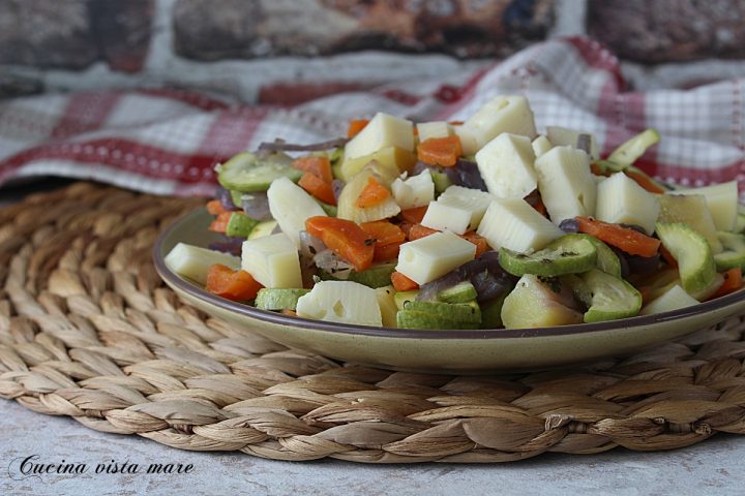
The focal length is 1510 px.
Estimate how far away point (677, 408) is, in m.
0.497
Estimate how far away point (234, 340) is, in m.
0.576
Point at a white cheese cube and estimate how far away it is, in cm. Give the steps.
Pixel: (340, 303)
Edges: (298, 299), (380, 308)
Span in the image = √((380 − 298)² + (308 − 299)²) = 82 px
Actual span ≈ 2.7 cm
Distance from the camera = focal length × actual span ÷ span in the image = 1510 × 2.7 ÷ 82 = 49.7 cm
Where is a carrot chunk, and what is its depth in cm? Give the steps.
Pixel: (620, 237)
Edges: (575, 218), (658, 249)
Span in the image = √((658 − 575)² + (249 − 218)²) = 89 px
Actual span ≈ 3.1 cm
Distance from the camera = focal length × actual span ÷ span in the image = 1510 × 3.1 ÷ 89 = 52.6 cm
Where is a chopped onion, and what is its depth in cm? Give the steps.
Pixel: (302, 147)
Edges: (259, 148), (346, 144)
Span in the image = √((346 − 259)² + (148 − 144)²) = 87 px
Actual span ≈ 3.5 cm
Distance from the camera = focal length × actual span ÷ span in the image = 1510 × 3.5 ÷ 87 = 60.7 cm
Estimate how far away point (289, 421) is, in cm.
50.0
